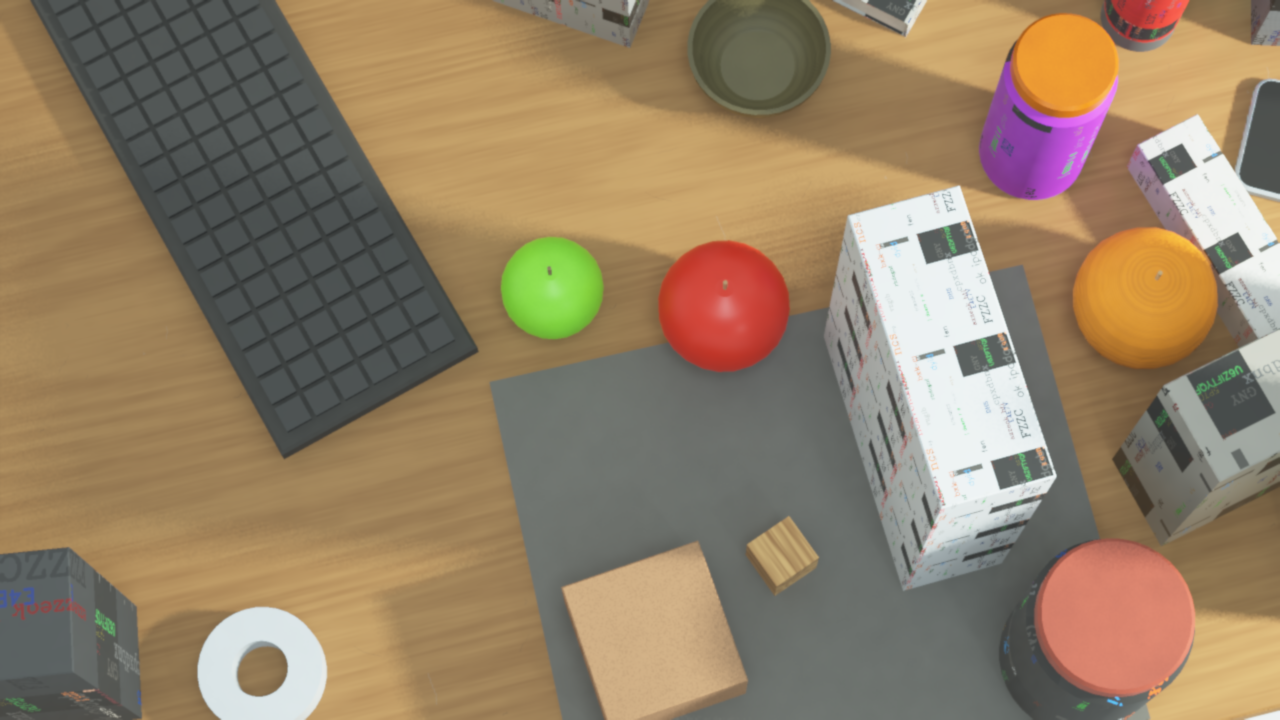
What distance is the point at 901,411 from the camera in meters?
1.275

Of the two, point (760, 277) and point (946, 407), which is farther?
point (760, 277)

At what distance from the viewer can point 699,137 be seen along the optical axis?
152.2 centimetres

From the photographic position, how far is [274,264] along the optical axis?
1.489m

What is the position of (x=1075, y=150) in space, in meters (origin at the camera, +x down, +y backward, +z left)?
(-0.119, -1.431, -0.248)

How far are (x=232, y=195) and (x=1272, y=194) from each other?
62.0 cm

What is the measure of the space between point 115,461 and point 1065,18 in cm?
60.1

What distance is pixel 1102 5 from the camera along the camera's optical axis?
5.046 ft

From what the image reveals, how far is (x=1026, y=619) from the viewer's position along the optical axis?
4.318 feet

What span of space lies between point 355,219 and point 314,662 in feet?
0.871

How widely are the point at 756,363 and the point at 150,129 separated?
0.391 m

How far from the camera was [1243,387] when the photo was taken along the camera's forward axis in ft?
4.283

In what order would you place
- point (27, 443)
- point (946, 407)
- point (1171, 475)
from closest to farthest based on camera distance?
point (946, 407) < point (1171, 475) < point (27, 443)

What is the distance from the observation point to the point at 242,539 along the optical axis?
1.458m

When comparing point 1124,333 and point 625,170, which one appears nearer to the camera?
point 1124,333

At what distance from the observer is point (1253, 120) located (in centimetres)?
151.2

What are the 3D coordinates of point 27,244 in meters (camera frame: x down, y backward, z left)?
(-0.069, -1.509, 0.368)
